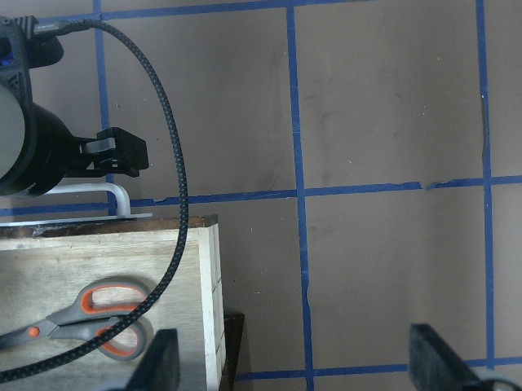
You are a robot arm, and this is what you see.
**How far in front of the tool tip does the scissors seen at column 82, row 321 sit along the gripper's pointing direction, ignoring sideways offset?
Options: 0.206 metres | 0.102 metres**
0.206 metres

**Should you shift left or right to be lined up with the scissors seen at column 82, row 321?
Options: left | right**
left

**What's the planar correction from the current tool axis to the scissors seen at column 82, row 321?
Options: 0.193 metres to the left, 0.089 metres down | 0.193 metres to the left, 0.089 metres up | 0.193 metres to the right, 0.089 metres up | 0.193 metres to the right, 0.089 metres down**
0.193 metres to the left, 0.089 metres down

